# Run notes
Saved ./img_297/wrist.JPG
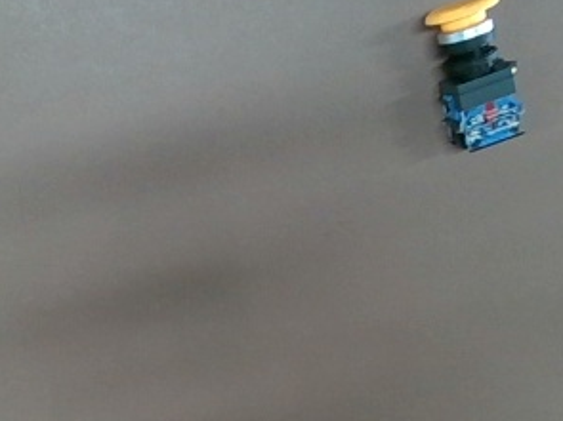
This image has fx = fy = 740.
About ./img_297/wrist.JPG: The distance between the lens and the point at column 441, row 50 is 45.3 cm.
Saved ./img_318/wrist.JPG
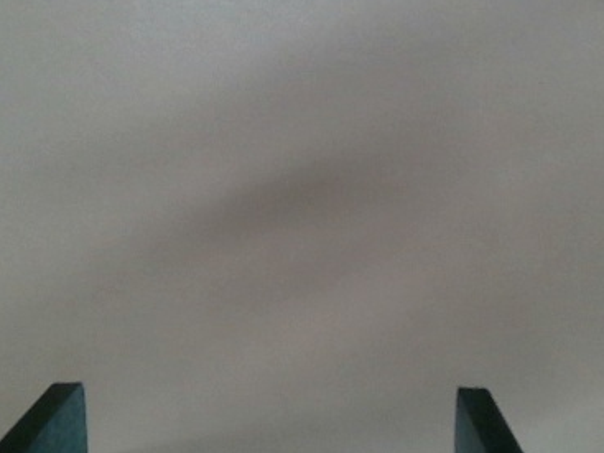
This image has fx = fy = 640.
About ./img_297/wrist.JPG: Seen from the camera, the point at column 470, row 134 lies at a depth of 44.0 cm.
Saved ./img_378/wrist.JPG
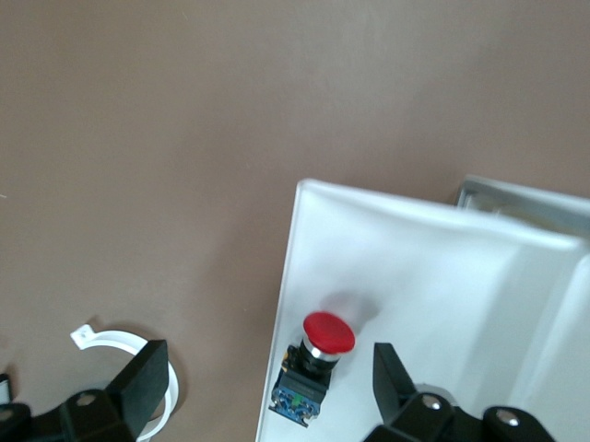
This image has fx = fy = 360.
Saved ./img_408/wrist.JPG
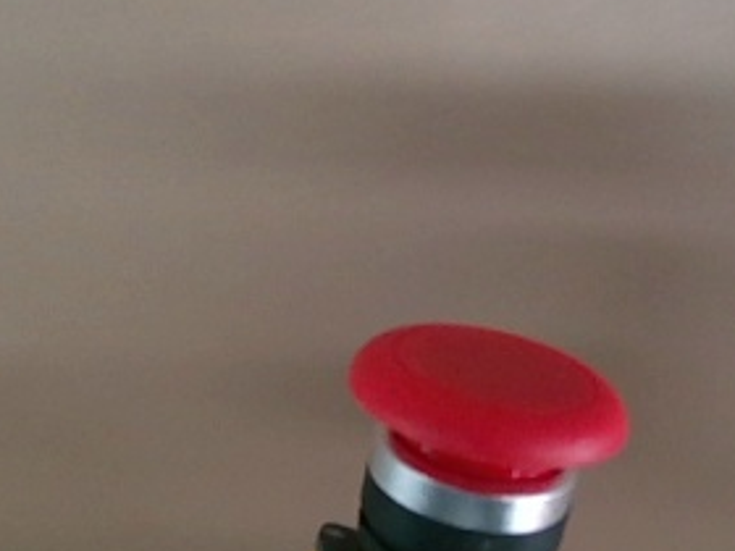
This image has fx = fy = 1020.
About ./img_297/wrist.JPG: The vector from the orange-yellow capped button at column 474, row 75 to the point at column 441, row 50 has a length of 2.9 cm.
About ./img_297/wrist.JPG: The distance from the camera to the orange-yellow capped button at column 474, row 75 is 43.5 cm.
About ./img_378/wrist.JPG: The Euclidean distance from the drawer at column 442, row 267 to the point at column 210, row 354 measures 34.5 cm.
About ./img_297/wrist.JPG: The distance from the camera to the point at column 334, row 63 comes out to 44.6 cm.
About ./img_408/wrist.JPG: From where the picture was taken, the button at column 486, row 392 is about 14.5 cm away.
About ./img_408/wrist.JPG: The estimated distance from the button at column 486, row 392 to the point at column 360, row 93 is 23.0 cm.
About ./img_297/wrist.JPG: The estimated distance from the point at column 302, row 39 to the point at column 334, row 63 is 2.4 cm.
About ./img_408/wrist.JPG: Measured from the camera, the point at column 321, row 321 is 38.5 cm away.
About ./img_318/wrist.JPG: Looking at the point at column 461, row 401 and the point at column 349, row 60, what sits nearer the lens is the point at column 461, row 401.
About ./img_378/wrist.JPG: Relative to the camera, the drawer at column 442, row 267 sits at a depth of 23.7 cm.
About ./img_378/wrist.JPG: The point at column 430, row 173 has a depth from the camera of 37.5 cm.
